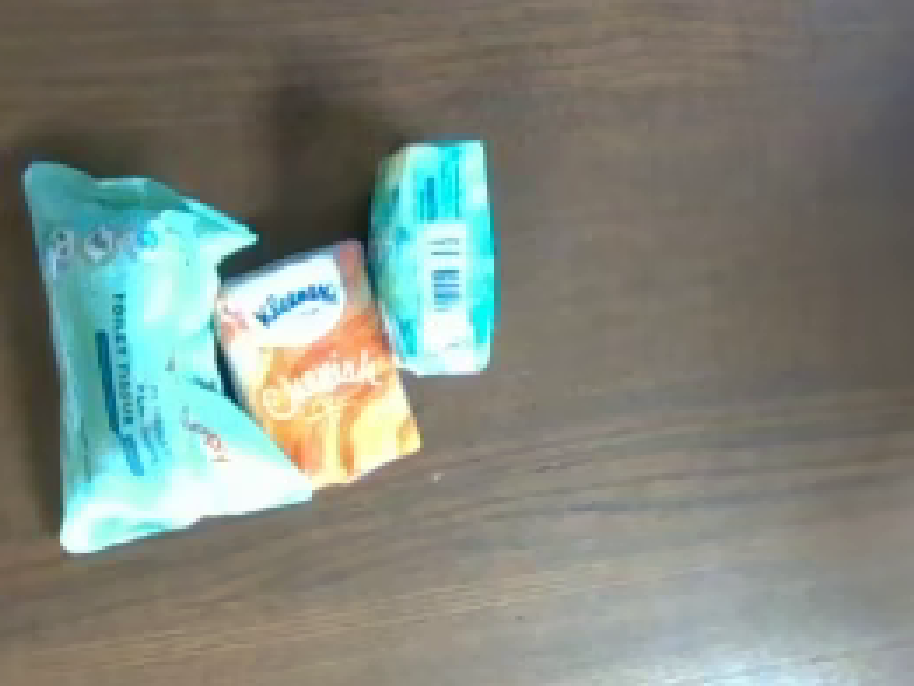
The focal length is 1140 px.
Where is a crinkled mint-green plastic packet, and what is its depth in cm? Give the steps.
Pixel: (176, 463)
Edge pixels: (151, 183), (186, 524)
Size in pixels = sqrt((186 - 151)**2 + (524 - 183)**2) = 343 px
True size ~ 11.1 cm
Distance from the camera = focal length * true size / size in pixels = 1140 * 11.1 / 343 = 36.9 cm
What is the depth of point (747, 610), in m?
0.445
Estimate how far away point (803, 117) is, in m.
0.444
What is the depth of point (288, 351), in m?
0.380
